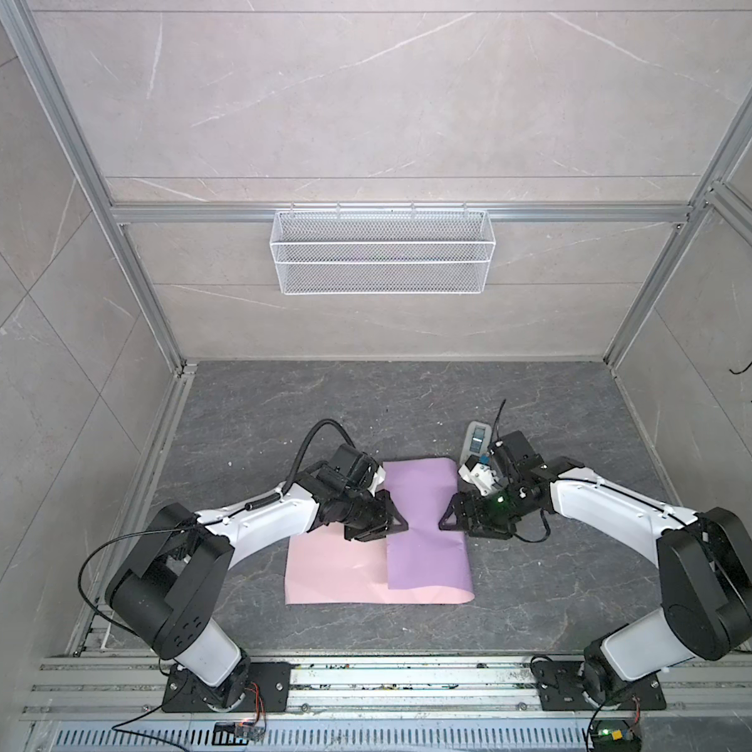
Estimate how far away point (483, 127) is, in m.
0.821
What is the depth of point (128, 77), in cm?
76.3
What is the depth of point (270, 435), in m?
1.081
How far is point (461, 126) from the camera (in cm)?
82.1
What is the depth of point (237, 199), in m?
0.919
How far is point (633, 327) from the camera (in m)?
1.151
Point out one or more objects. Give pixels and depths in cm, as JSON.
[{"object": "white wire mesh basket", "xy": [310, 260], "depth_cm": 95.2}, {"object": "aluminium base rail", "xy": [78, 703], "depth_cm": 75.7}]
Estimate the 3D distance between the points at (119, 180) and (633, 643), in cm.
116.5
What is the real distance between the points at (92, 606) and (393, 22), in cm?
88.4
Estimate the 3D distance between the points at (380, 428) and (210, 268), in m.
0.538
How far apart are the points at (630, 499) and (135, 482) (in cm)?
100.0
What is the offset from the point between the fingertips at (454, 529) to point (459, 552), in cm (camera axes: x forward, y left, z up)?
-3.7, -0.1, -3.2
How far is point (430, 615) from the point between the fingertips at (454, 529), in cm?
15.8
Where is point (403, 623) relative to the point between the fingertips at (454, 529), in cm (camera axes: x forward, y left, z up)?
-4.7, 9.9, -15.5
